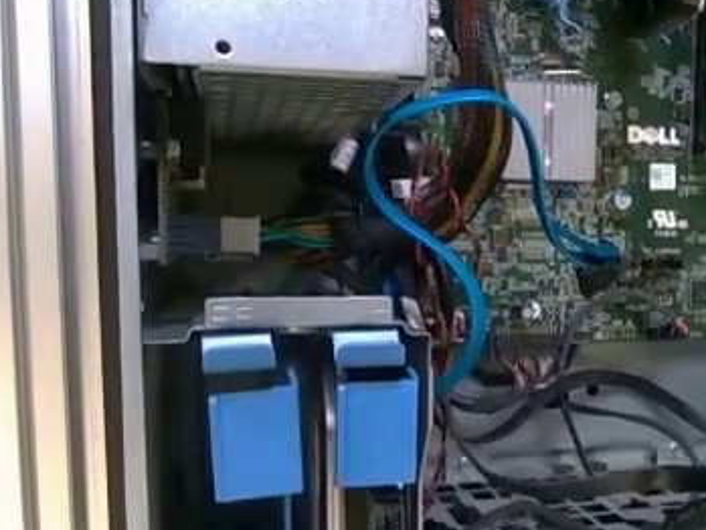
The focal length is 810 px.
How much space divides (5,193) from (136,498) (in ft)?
0.623

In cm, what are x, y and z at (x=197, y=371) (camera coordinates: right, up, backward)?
(-3.5, -2.5, -18.6)

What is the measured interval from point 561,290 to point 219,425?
200mm

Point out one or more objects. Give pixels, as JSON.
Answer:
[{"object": "light blue data cable", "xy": [458, 266]}]

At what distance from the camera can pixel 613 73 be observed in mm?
343

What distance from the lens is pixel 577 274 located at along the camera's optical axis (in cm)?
34.2

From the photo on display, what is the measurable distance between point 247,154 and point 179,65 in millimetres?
137

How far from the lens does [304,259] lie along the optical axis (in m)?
0.261

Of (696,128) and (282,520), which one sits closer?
(282,520)

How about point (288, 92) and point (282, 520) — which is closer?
point (288, 92)

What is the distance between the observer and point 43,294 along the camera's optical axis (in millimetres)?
326

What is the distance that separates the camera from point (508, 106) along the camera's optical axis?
22.5 centimetres

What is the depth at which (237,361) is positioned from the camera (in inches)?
7.21

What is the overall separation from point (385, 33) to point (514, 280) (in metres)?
0.179

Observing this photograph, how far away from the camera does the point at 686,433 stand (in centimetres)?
36.2

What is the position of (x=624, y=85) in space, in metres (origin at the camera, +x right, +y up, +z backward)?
(0.118, 0.078, -0.344)

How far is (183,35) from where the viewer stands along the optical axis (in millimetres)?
174

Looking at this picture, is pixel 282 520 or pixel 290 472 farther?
pixel 282 520
